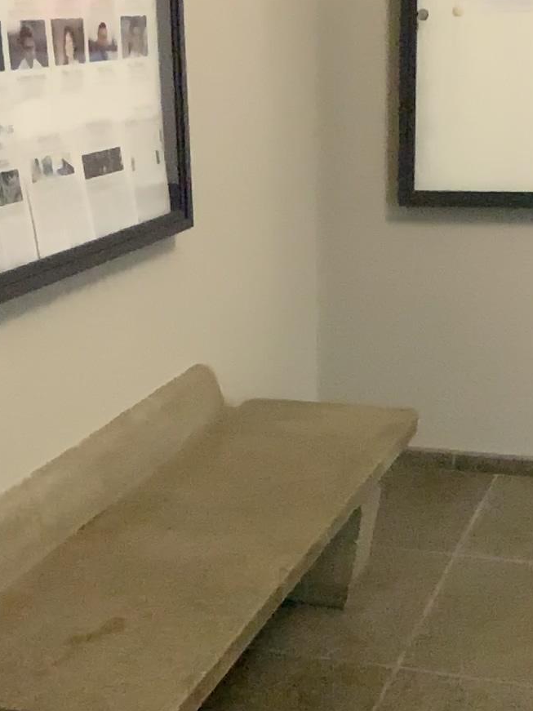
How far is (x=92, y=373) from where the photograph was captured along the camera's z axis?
2885 millimetres

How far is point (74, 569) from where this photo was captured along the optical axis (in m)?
2.52

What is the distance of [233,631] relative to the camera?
2277mm

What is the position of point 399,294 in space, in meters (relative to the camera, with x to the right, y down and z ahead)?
(0.43, -0.20, 4.25)

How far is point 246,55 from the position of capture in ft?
12.1

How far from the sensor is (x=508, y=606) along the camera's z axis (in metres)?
3.31

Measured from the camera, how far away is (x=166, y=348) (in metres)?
3.24

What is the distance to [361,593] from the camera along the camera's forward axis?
11.2ft

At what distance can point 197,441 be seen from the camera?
3.25 meters

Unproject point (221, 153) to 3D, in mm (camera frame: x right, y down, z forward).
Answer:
(-119, -536, 3525)

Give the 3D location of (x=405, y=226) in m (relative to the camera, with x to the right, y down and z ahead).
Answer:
(0.44, -0.41, 4.19)

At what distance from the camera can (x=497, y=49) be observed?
3.96 metres
